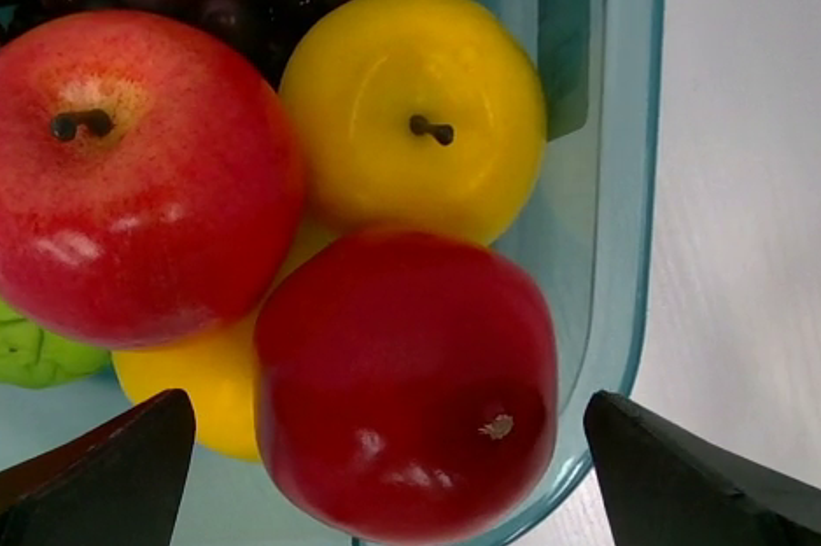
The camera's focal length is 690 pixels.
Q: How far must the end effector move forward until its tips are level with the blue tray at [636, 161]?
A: 57 mm.
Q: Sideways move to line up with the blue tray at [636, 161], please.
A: 58 mm to the right.
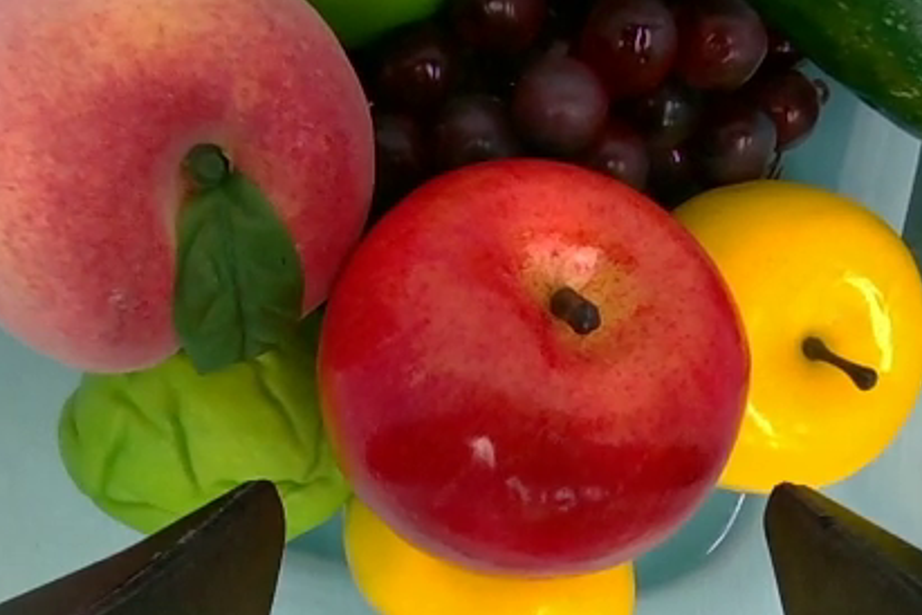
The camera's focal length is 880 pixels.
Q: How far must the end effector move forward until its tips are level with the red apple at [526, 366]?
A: 12 mm.
